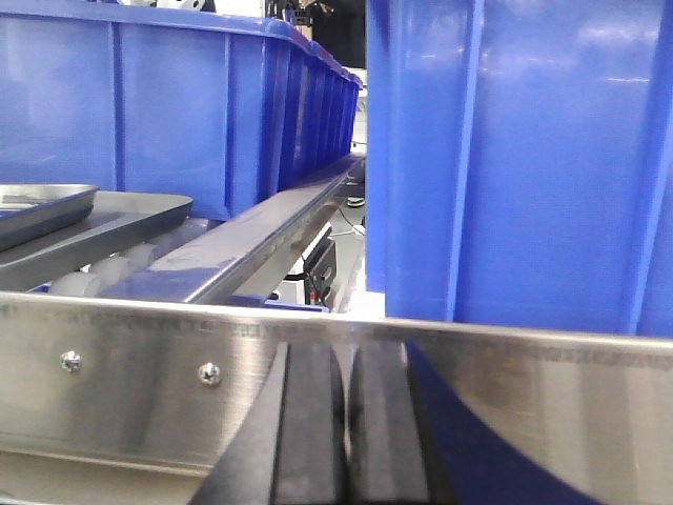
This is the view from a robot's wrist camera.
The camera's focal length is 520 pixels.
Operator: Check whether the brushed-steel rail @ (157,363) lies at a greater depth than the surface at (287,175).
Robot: nope
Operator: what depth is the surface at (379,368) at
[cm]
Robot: 9.6 centimeters
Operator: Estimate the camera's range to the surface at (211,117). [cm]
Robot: 45.1 centimeters
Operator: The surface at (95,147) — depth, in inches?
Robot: 18.3 inches
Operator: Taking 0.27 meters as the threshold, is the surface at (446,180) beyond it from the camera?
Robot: nope
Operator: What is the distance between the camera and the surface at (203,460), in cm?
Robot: 20.6 centimeters
